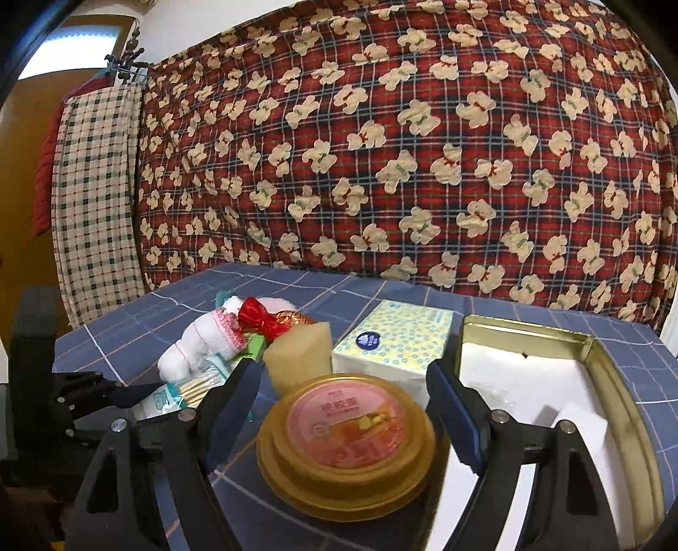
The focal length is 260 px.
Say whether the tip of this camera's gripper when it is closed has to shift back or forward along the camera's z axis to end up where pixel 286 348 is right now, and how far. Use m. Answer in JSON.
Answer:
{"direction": "forward", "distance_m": 0.081}

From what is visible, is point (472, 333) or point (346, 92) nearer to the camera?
point (472, 333)

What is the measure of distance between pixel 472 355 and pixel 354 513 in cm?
22.8

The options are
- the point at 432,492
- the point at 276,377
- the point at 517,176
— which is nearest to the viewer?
the point at 432,492

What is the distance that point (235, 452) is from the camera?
6.47 inches

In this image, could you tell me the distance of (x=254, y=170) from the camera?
0.529 m

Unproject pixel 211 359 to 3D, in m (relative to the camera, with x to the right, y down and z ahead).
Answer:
(-0.119, 0.061, 0.210)

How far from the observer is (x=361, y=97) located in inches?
15.54

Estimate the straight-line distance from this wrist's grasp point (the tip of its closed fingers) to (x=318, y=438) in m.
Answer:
0.051

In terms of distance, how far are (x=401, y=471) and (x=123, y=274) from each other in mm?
1086

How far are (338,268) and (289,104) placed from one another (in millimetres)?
389

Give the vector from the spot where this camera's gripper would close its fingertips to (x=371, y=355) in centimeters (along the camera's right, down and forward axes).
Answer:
(2.4, 1.7, 8.5)

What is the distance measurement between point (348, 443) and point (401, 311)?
0.180 meters

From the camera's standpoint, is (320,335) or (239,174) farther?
(239,174)

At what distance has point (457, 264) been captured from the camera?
470mm

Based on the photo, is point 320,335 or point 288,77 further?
point 288,77

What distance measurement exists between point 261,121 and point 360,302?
1.495 ft

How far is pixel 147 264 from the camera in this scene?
78.6 centimetres

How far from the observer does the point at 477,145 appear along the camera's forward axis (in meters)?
0.361

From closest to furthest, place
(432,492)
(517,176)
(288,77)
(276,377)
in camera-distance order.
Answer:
(432,492) < (276,377) < (517,176) < (288,77)

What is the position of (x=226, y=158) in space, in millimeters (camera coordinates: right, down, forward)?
(-289, -335, 545)

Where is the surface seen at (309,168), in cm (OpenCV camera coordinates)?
(-6.7, -24.9, 48.1)

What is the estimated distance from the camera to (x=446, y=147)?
0.381m

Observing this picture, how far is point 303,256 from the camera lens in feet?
1.912

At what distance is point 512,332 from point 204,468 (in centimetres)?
32.5

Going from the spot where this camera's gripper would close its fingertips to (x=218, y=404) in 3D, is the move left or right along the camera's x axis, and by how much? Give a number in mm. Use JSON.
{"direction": "left", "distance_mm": 44}

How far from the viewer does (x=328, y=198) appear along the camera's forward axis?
0.498m
